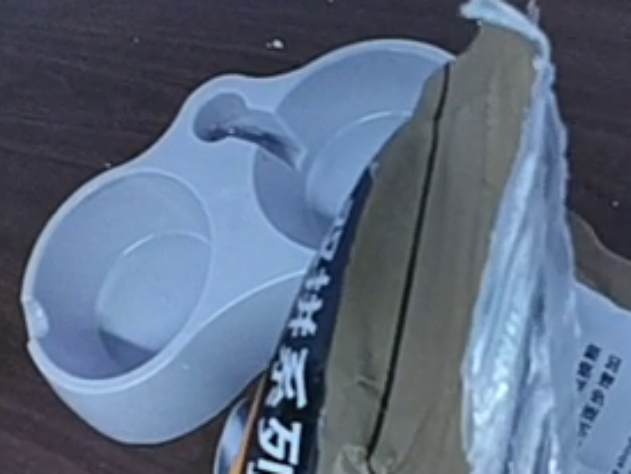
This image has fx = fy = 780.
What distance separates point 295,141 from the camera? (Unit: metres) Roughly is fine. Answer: 0.44
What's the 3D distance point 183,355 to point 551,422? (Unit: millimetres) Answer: 309
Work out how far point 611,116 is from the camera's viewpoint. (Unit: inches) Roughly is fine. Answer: 16
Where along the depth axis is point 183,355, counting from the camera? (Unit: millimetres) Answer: 386
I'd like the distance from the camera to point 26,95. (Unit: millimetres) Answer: 605
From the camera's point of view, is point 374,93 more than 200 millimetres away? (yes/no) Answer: yes
